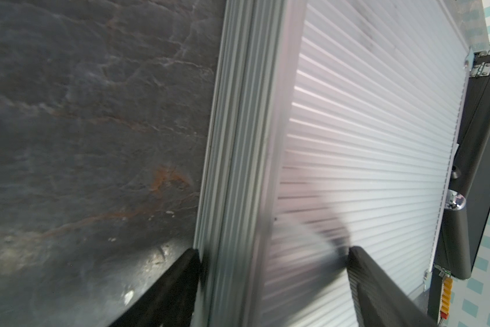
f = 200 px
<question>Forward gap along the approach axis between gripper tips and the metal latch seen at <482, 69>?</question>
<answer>About 25.9 centimeters.</answer>
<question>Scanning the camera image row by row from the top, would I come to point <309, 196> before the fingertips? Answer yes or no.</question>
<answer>Yes.</answer>
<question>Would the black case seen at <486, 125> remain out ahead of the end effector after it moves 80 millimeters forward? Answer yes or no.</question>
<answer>Yes.</answer>
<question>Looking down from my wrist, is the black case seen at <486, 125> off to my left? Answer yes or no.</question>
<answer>No.</answer>
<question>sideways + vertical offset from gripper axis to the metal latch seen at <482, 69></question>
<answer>Right: 32.5 centimeters, up: 5.3 centimeters.</answer>
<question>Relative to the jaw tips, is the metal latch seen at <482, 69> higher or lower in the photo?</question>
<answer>Higher.</answer>
